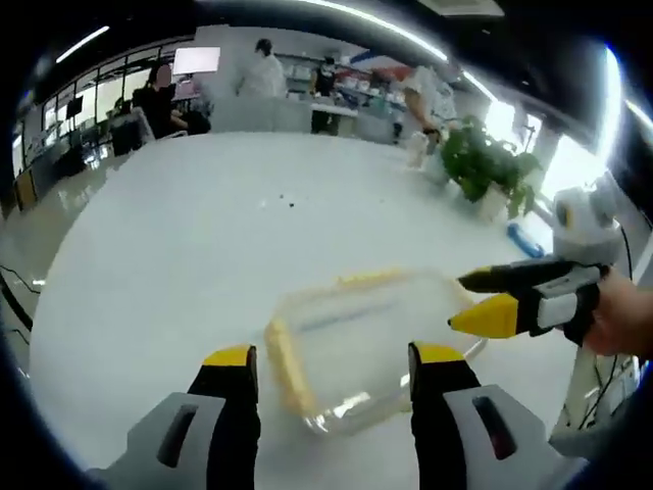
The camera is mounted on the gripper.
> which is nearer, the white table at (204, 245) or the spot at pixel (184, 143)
The white table at (204, 245), I think.
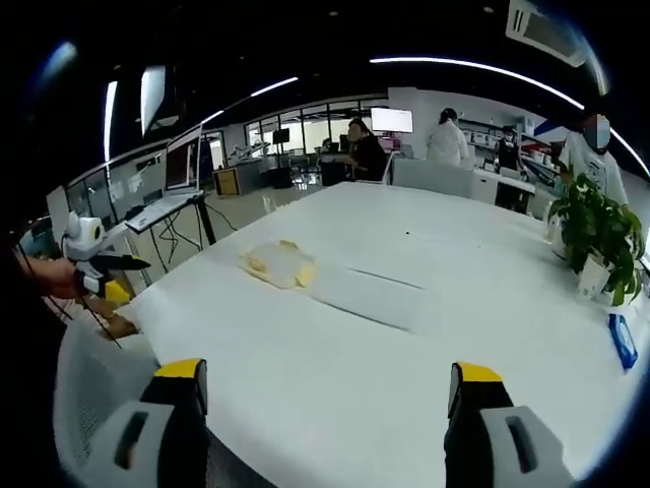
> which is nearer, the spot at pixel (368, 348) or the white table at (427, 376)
The white table at (427, 376), I think.
